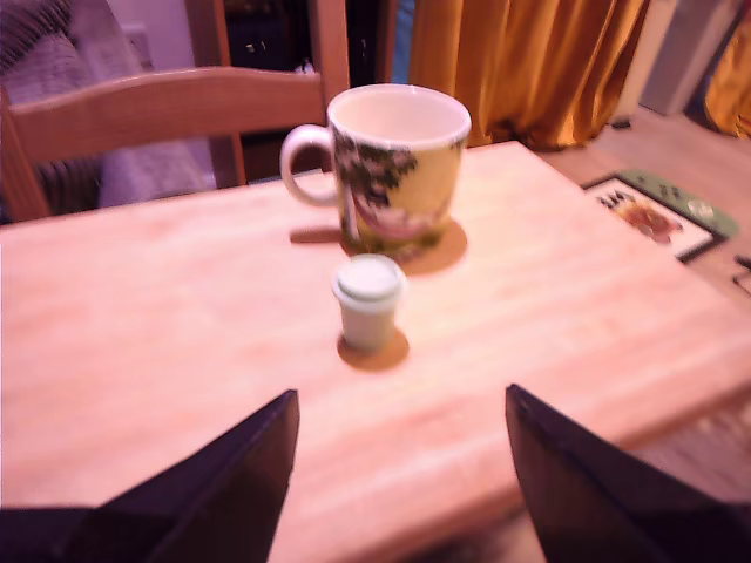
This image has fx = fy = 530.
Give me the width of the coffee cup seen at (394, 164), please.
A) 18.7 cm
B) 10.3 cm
B
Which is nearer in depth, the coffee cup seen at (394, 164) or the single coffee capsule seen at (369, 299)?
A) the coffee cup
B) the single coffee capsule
B
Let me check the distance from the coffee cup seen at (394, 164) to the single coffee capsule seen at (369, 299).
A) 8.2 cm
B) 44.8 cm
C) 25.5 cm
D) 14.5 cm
A
